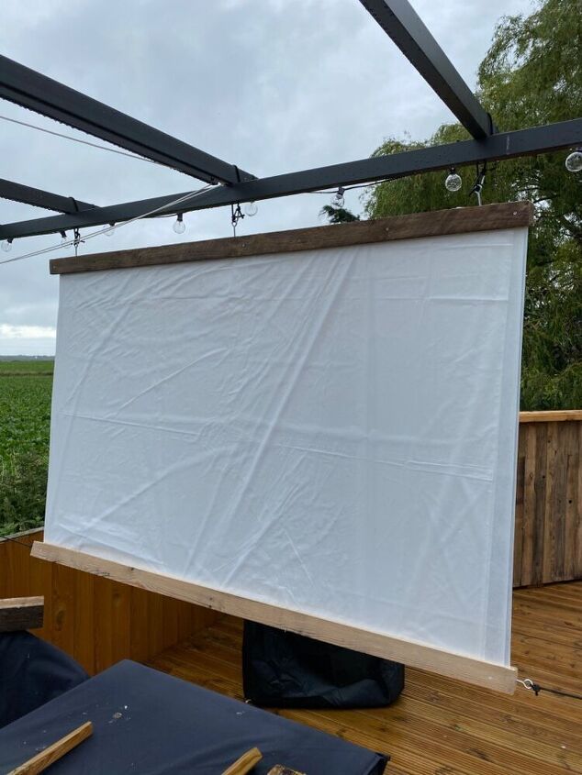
Q: Which is nearer to us in this shot, the white projector screen seen at (302,428) or the wooden railing seen at (548,498)? Tell me briefly.
A: It's the white projector screen.
Q: Give me the longest visible dimension of the black bag seen at (312,672). Tell me briefly.
A: Estimated 2.3 feet.
Q: The wooden railing seen at (548,498) to the black bag seen at (312,672), how far? Tell me briefly.
A: About 7.2 feet, straight-line.
